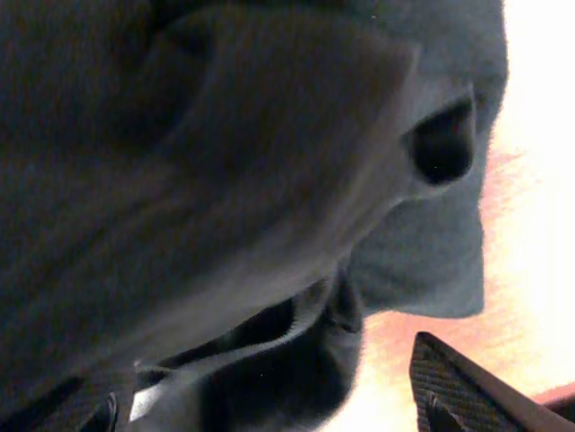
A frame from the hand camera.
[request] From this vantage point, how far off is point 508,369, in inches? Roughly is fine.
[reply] The camera is 10 inches from point 508,369.
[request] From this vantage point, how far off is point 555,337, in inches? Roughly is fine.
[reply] The camera is 10 inches from point 555,337.
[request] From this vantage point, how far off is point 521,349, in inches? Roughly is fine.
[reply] The camera is 10 inches from point 521,349.
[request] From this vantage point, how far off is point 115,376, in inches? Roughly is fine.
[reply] The camera is 3 inches from point 115,376.
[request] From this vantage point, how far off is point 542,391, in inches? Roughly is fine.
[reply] The camera is 11 inches from point 542,391.
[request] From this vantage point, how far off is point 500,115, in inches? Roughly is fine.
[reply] The camera is 7 inches from point 500,115.
